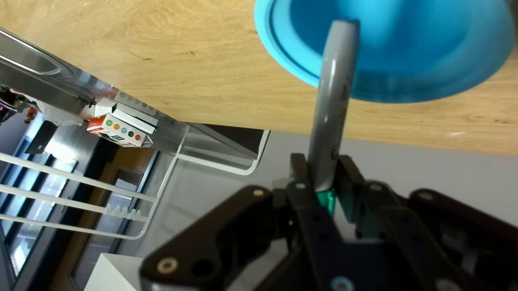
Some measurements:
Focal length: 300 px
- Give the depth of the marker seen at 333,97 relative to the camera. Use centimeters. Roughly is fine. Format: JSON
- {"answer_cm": 13}
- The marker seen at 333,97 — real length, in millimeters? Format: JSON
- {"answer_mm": 82}
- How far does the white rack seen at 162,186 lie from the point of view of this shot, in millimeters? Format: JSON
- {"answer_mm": 1444}
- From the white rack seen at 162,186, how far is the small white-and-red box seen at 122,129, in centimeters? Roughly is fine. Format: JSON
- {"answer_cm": 42}
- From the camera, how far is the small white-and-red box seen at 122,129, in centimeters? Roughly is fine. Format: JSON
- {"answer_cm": 112}
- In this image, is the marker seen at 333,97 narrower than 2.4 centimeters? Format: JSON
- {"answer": true}
